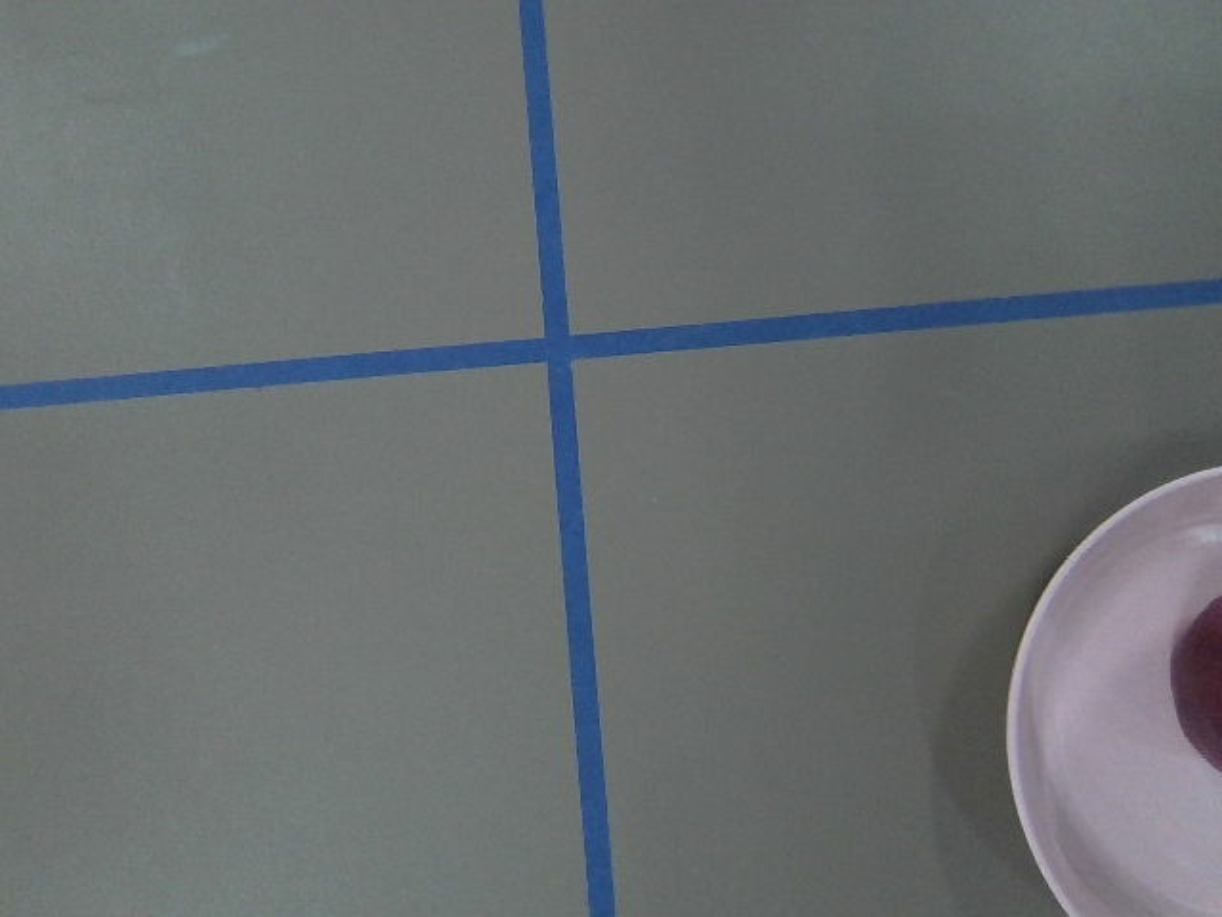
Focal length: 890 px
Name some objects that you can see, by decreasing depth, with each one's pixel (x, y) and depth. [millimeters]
1. pink plate: [1117, 810]; 330 mm
2. dark red round object: [1196, 665]; 304 mm

